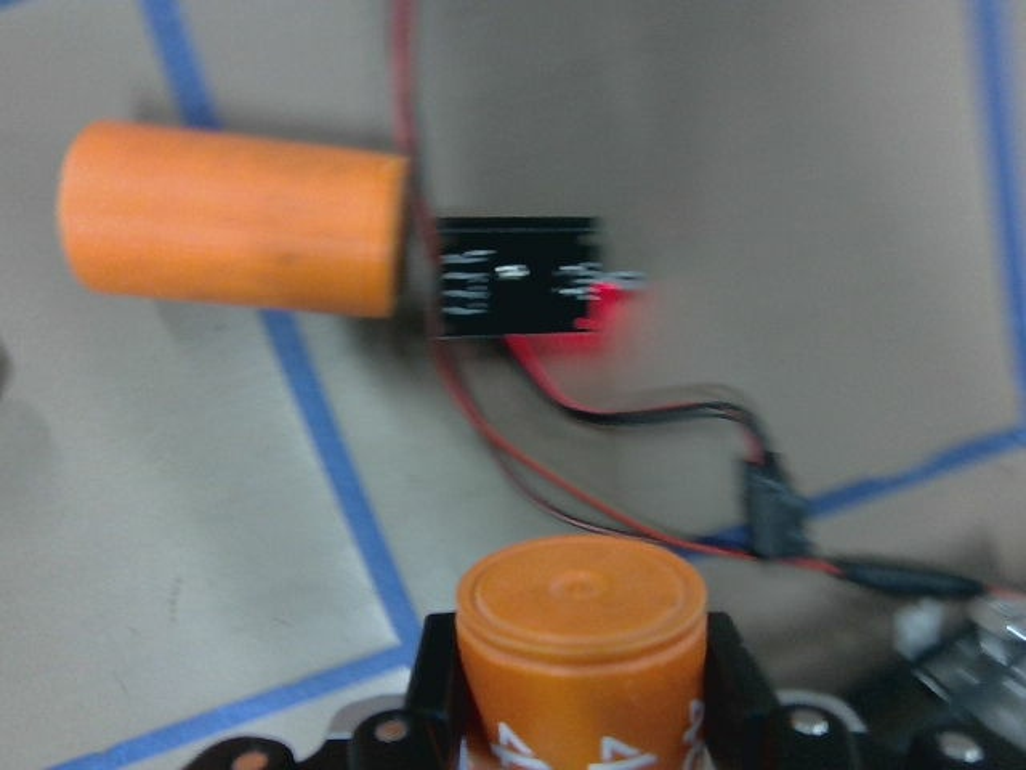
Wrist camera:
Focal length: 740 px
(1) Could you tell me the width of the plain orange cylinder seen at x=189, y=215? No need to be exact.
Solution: About 4 cm.
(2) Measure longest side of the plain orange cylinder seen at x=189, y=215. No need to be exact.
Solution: About 8 cm.
